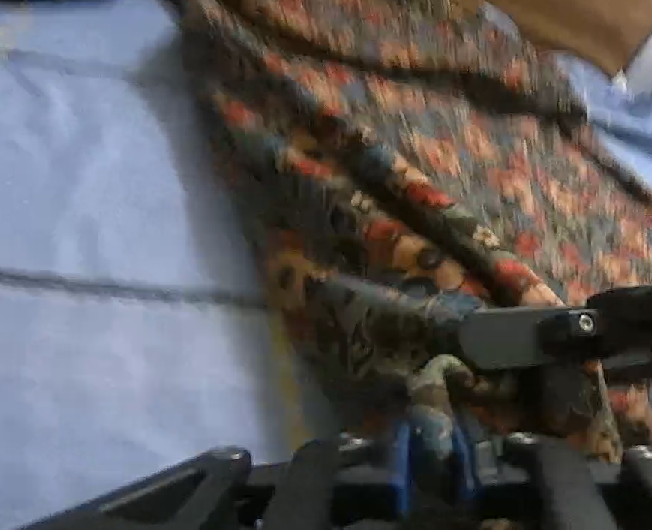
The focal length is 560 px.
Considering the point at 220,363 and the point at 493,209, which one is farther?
the point at 493,209

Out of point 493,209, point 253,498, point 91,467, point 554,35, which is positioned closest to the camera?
point 253,498

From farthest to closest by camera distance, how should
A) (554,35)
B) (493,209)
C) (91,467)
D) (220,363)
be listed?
1. (554,35)
2. (493,209)
3. (220,363)
4. (91,467)

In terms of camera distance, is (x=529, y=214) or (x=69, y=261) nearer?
(x=69, y=261)

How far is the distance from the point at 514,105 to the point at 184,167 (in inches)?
12.30

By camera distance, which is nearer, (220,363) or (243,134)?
(220,363)

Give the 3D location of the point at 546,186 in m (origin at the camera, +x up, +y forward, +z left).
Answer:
(0.057, 0.369, -0.154)

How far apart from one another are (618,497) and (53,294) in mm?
177

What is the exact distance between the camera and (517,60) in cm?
52.2

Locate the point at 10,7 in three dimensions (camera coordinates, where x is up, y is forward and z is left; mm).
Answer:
(163, 291, 213)

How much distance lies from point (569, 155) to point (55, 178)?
39.8cm

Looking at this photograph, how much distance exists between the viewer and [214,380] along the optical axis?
0.586 feet

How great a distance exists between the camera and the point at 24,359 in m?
0.155

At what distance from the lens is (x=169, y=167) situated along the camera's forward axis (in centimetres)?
25.1

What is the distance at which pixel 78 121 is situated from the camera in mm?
247

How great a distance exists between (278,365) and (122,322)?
2.23 inches

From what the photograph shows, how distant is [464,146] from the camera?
14.13 inches

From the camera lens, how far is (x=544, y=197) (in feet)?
1.153

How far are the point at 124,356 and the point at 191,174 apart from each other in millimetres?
109

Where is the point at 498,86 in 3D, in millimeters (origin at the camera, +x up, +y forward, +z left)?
(153, 439, -142)

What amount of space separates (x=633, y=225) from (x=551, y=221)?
0.385 ft

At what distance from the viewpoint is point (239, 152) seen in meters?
0.254

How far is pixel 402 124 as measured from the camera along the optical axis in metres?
0.345
